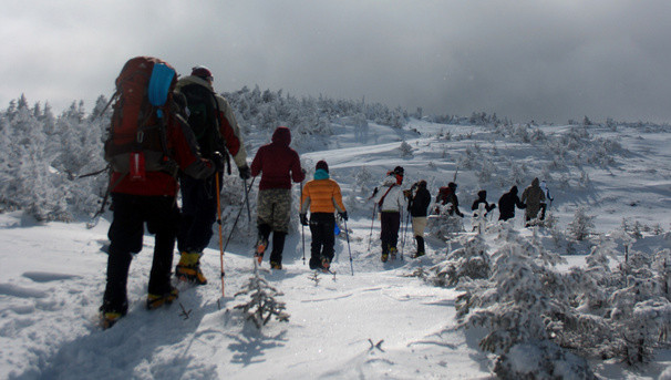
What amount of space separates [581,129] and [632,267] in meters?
34.3

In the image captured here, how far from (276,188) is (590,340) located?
4218 mm

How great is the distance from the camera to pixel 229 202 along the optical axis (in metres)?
9.90

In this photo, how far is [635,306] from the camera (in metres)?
2.09

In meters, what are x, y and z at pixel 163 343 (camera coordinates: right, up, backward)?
(-1.00, -0.89, -2.32)

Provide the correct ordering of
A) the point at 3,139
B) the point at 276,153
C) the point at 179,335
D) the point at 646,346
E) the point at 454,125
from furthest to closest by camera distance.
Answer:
the point at 454,125
the point at 3,139
the point at 276,153
the point at 179,335
the point at 646,346

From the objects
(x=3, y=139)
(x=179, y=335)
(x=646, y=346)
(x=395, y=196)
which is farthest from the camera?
(x=3, y=139)

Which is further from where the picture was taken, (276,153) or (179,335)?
(276,153)

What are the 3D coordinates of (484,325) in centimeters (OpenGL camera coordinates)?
(71, -64, -190)

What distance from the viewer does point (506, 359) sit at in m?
1.69

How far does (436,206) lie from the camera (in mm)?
11023

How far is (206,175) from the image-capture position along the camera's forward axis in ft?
9.85

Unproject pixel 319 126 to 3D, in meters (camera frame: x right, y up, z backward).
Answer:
(-1.54, 6.04, -38.38)

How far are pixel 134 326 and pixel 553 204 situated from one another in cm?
1868

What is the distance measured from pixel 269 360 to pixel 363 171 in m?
17.2

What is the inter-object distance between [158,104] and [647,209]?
19713 mm

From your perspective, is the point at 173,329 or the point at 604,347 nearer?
the point at 604,347

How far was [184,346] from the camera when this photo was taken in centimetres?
227

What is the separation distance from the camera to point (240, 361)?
2.07m

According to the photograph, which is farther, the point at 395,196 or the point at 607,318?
the point at 395,196

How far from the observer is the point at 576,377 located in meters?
1.56

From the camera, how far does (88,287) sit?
2885 millimetres

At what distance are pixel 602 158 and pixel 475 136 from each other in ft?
30.0
